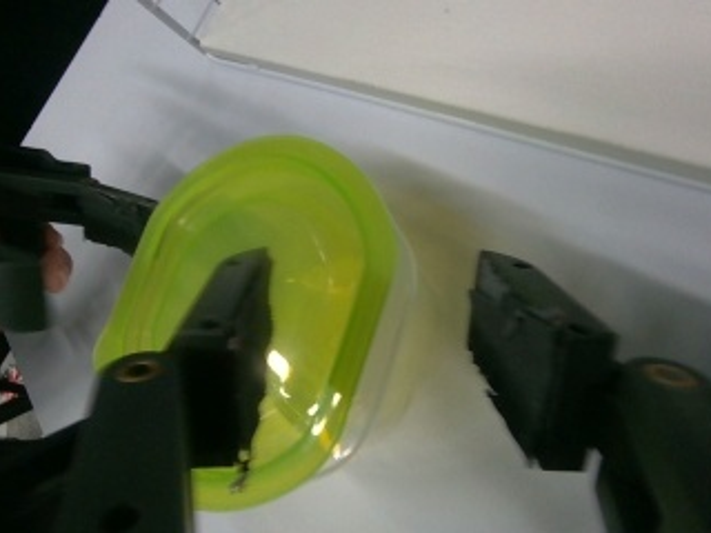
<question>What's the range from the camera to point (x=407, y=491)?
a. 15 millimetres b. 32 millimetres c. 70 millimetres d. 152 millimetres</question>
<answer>d</answer>
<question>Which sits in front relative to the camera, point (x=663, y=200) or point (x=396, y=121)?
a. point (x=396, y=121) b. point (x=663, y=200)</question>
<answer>b</answer>
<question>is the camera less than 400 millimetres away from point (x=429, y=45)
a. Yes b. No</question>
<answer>a</answer>
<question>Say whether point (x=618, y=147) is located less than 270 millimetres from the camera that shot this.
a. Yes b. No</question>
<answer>a</answer>
